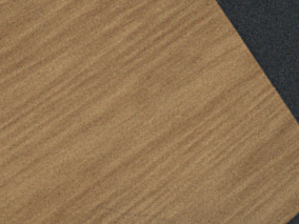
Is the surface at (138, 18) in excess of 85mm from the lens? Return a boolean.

True

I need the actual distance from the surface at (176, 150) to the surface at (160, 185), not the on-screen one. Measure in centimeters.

1.8cm

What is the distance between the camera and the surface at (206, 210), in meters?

0.151m

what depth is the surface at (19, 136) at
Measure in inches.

5.3in

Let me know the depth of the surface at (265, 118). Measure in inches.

6.8in

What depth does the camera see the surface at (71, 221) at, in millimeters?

130mm

